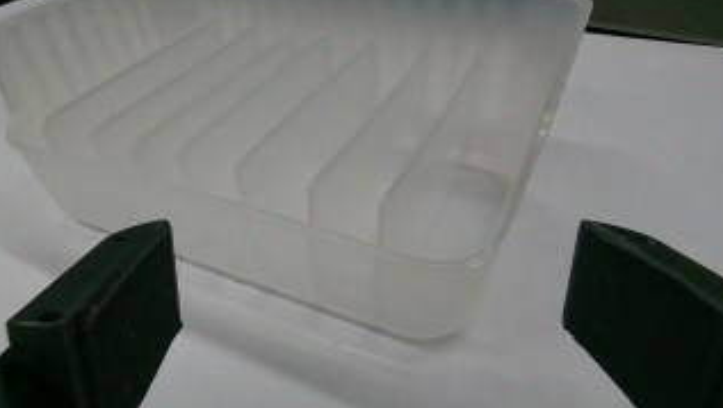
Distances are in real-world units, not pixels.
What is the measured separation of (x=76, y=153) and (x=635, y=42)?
40.0cm

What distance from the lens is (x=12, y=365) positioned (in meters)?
0.059

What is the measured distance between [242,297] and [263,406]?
0.052 meters

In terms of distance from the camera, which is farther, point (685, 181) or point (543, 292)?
point (685, 181)

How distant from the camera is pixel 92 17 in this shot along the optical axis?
0.823ft

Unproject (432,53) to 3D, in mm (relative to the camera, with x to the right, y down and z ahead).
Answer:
(34, -73, 249)

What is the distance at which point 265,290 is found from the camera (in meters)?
0.210

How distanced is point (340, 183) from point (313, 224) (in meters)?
0.020

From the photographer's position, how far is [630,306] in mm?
86

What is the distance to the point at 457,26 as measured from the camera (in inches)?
9.45

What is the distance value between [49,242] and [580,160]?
0.925 ft

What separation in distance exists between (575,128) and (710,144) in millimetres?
70

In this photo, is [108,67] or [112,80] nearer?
[112,80]

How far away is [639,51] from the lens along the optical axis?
39.0 cm

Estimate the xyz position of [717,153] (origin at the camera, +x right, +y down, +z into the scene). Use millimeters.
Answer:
(193, -27, 284)

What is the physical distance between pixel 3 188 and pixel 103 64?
0.308ft

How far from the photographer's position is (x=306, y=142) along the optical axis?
8.38 inches

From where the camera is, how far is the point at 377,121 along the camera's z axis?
7.87 inches

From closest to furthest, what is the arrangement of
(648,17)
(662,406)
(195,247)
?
(662,406) → (195,247) → (648,17)

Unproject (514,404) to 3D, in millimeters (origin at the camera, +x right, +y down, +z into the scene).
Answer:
(52, 69, 171)

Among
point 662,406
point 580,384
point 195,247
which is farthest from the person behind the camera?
point 195,247

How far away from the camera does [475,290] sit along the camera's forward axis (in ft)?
0.545

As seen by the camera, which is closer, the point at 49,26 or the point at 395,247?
the point at 395,247
